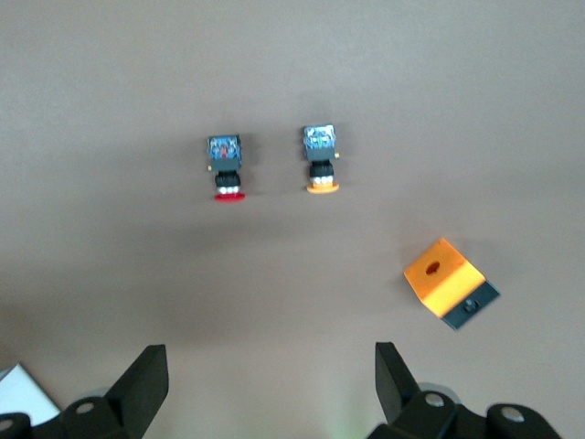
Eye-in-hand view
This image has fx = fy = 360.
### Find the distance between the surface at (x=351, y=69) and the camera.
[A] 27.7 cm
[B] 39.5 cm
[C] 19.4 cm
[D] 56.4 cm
[B] 39.5 cm

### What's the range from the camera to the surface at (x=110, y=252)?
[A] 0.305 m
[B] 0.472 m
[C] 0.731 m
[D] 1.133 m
[B] 0.472 m

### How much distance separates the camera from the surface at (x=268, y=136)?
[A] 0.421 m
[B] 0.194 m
[A] 0.421 m

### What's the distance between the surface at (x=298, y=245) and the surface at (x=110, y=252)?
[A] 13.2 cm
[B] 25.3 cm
[B] 25.3 cm

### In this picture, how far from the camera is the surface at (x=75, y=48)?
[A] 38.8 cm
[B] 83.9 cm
[A] 38.8 cm

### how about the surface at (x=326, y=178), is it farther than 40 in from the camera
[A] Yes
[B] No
[B] No

